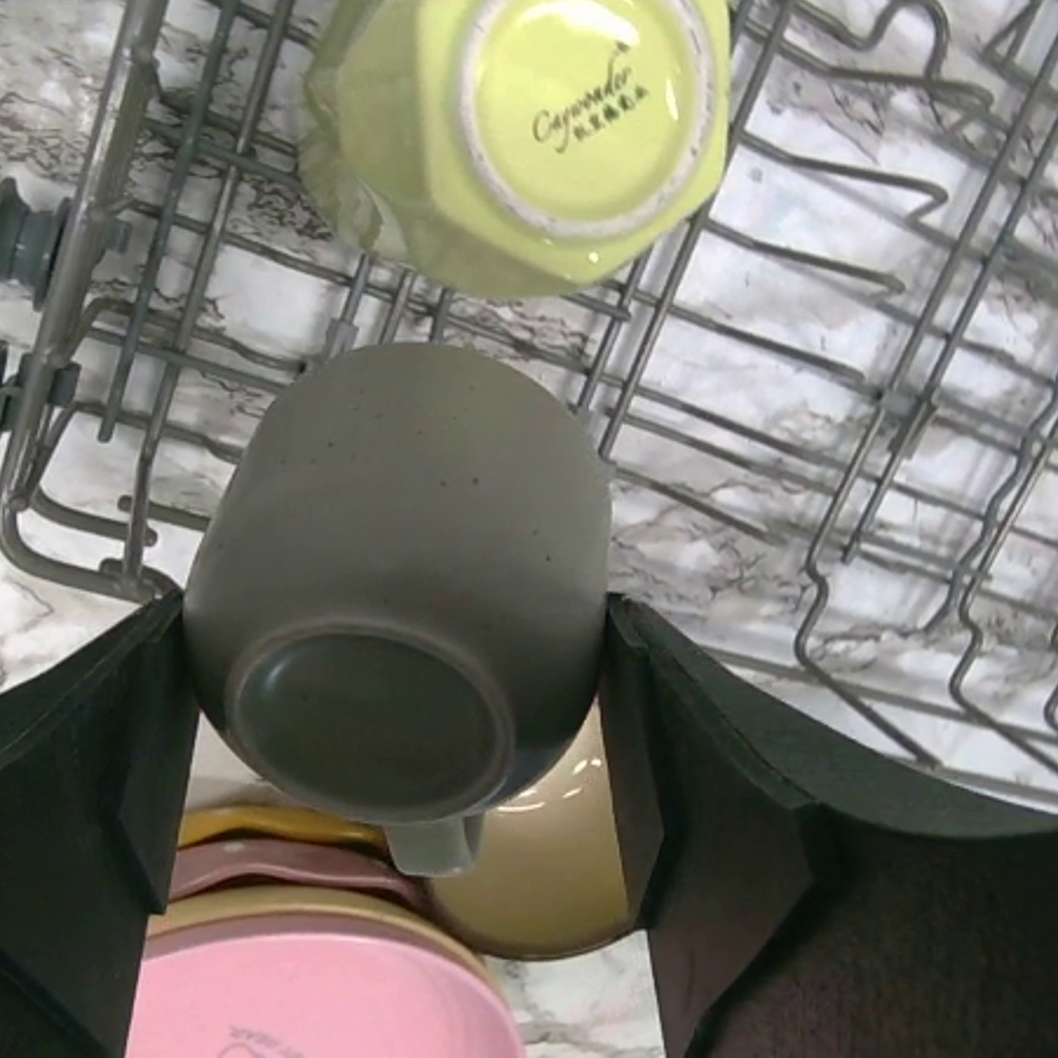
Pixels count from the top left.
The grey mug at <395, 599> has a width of 60mm.
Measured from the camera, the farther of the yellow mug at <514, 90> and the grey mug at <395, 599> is the yellow mug.
